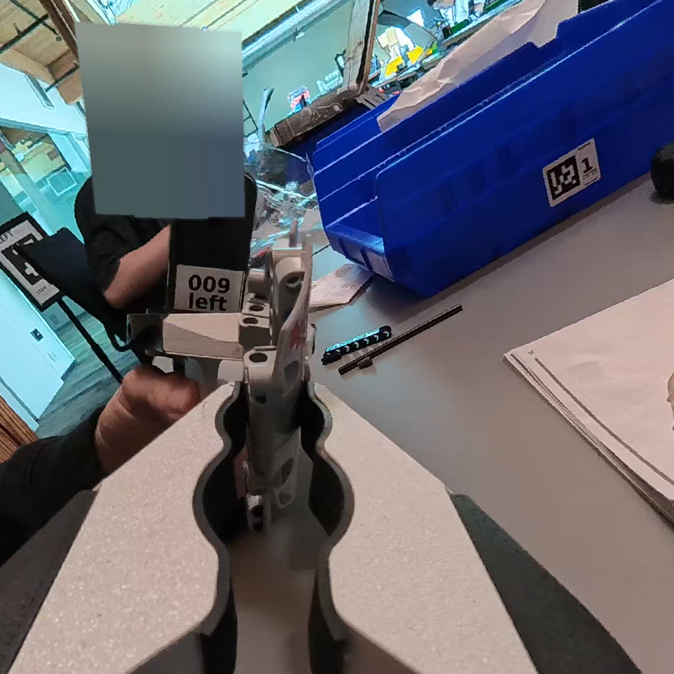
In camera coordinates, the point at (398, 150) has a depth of 23.8 inches.
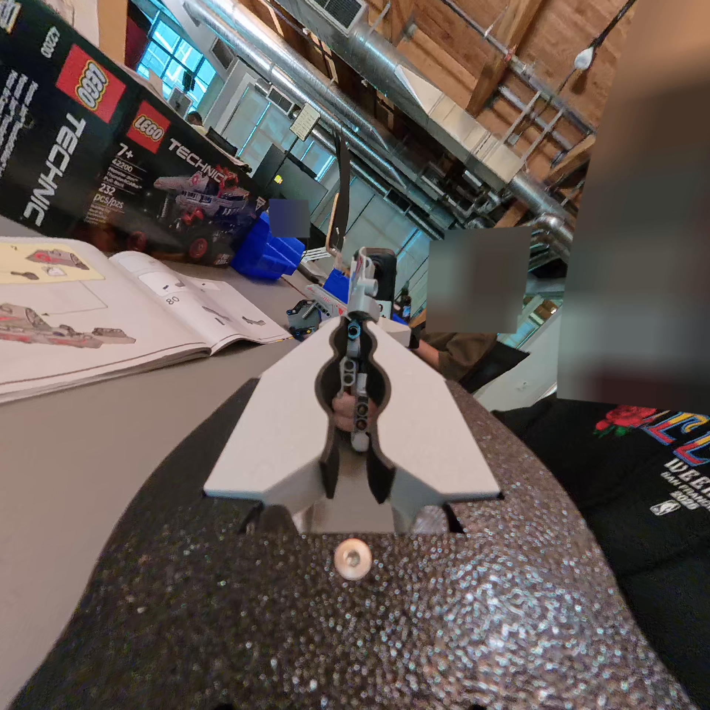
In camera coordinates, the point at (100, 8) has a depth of 11.3 inches.
